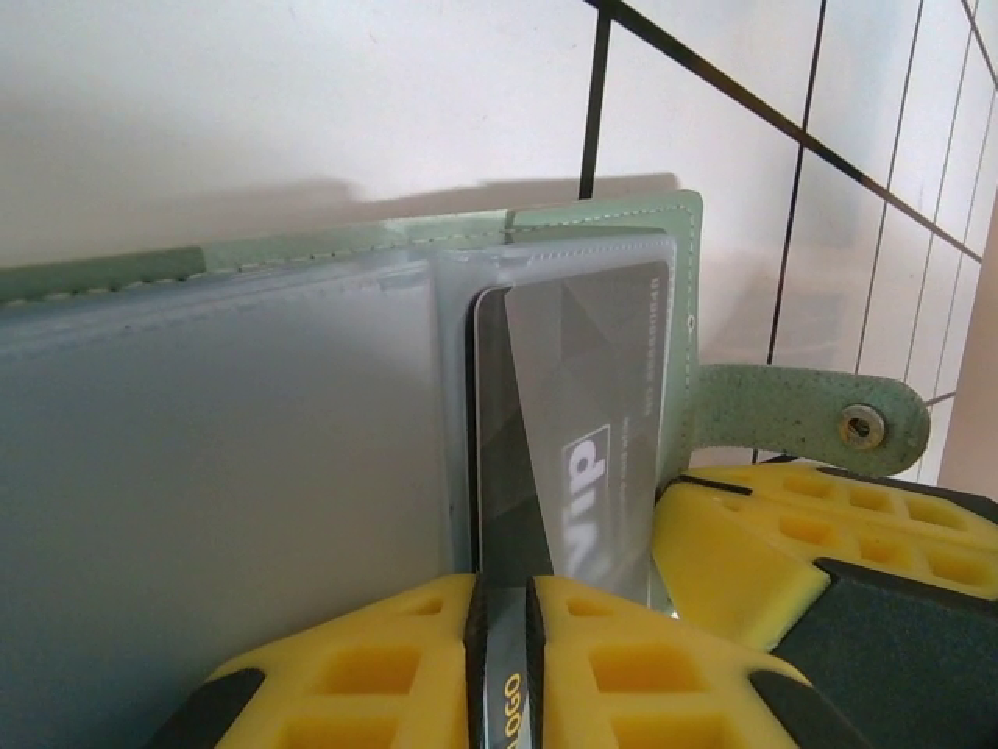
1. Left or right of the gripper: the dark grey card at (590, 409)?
Right.
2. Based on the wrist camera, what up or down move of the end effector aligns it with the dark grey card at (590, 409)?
0.8 inches up.
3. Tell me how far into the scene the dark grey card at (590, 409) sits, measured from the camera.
4.1 inches.
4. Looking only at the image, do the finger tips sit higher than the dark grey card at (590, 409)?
No.
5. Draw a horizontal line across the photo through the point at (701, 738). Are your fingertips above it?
Yes.
